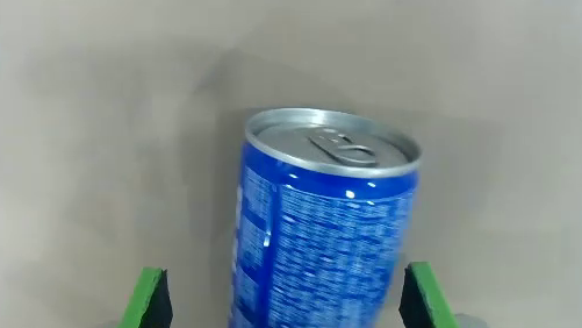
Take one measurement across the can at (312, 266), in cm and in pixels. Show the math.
Physical span ≈ 4.6 cm
Edges: (234, 259), (391, 273)
Apparent span = √((391 − 234)² + (273 − 259)²) = 158 px
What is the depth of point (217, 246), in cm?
16.4
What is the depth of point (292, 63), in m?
0.136
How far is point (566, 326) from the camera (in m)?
0.167
